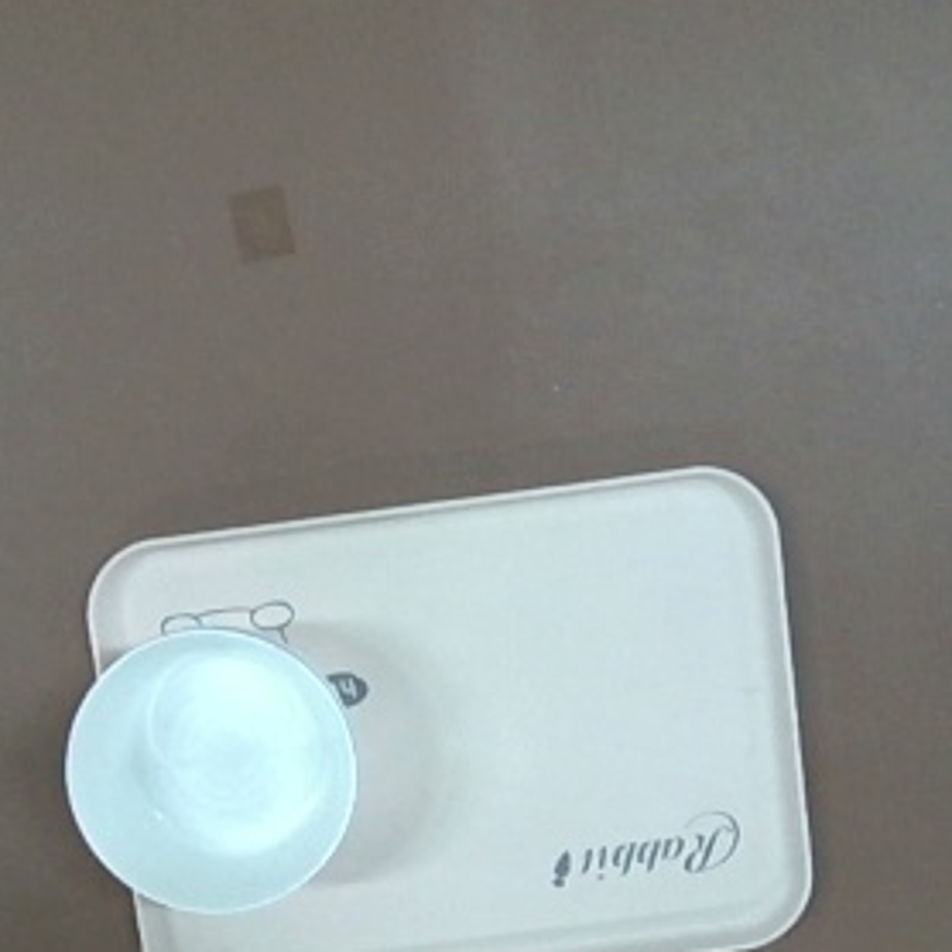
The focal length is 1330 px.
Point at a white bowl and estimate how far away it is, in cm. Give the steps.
Location: (214, 744)
Edge pixels: (66, 772), (354, 772)
Span in the image = 354 - 66 = 288 px
Physical span: about 11.9 cm
Depth = focal length * physical span / span in the image = 1330 * 11.9 / 288 = 55.0 cm
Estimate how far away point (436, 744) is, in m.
0.598
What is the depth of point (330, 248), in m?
0.572
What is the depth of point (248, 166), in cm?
56.7
